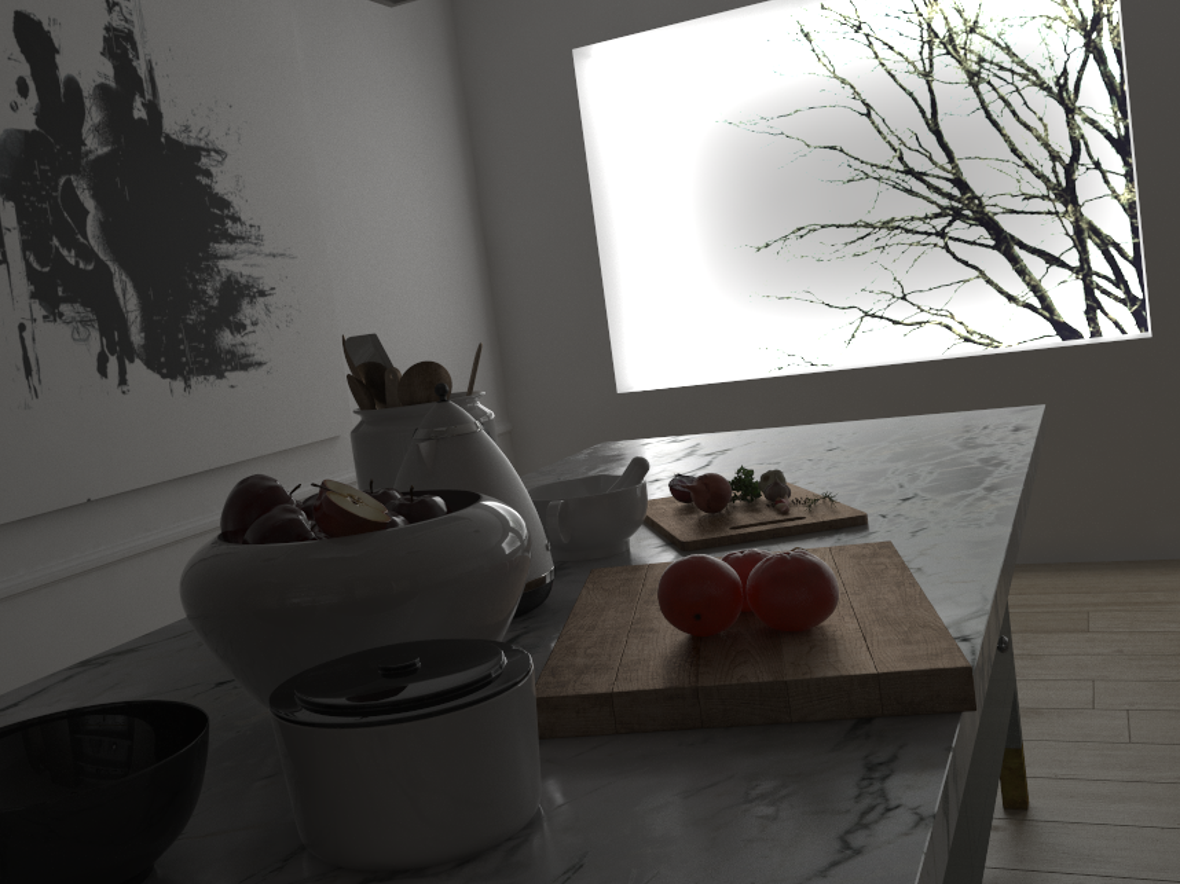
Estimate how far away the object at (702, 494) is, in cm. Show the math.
Edges: (669, 491), (732, 491)
Actual size ≈ 7.9 cm
Size in pixels = 732 − 669 = 63 px
Focal length ≈ 1220 px
Depth = focal length × actual size ÷ size in pixels = 1220 × 7.9 ÷ 63 = 153.0 cm
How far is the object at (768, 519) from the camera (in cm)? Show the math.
Edges: (648, 527), (853, 508)
Actual size ≈ 26.3 cm
Size in pixels = √((853 − 648)² + (527 − 508)²) = 206 px
Depth = focal length × actual size ÷ size in pixels = 1220 × 26.3 ÷ 206 = 155.8 cm
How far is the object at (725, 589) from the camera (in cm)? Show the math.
Edges: (657, 597), (838, 589)
Actual size ≈ 14.8 cm
Size in pixels = √((838 − 657)² + (597 − 589)²) = 181 px
Depth = focal length × actual size ÷ size in pixels = 1220 × 14.8 ÷ 181 = 99.8 cm
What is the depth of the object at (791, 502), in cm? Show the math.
Edges: (768, 502), (815, 502)
Actual size ≈ 5.9 cm
Size in pixels = 815 − 768 = 47 px
Depth = focal length × actual size ÷ size in pixels = 1220 × 5.9 ÷ 47 = 153.1 cm
